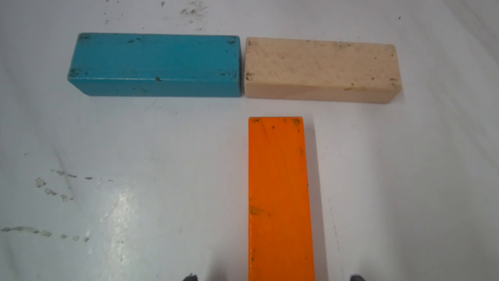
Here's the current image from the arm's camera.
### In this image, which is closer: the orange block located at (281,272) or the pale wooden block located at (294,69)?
The orange block.

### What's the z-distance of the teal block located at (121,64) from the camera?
11.7 centimetres.

